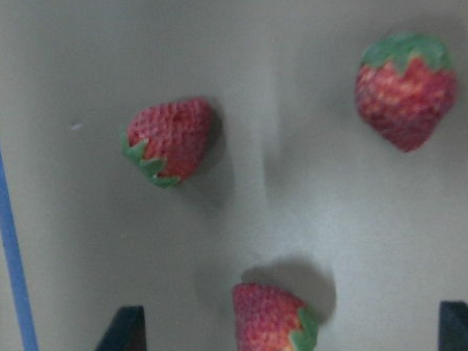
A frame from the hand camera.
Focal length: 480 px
[request] the strawberry at (x=407, y=80), width
Give it in inches.
[reply] ~1.2 inches.
[request] How far back from the lens is the strawberry at (x=407, y=80) in inches?
[reply] ~5.6 inches.
